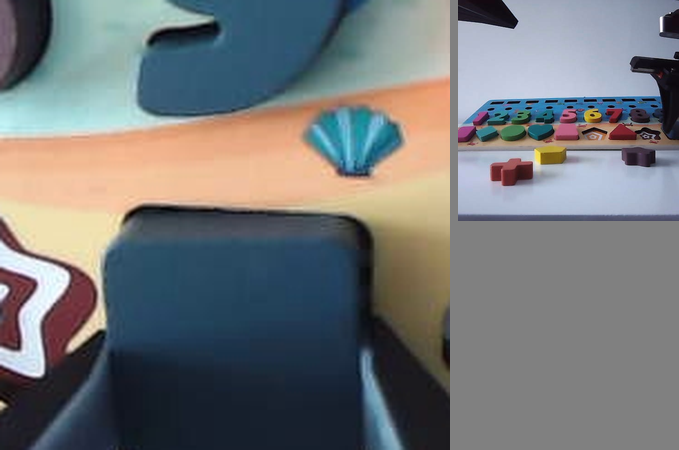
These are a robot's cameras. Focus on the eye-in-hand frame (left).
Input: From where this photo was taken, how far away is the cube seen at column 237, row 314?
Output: 117 millimetres
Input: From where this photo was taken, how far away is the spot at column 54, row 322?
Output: 158 millimetres
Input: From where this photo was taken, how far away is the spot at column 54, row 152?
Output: 144 millimetres
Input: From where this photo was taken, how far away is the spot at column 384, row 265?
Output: 139 millimetres
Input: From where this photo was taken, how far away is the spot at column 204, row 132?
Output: 137 millimetres
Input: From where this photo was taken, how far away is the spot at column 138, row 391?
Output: 121 millimetres
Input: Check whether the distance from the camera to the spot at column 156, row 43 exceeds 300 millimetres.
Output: no
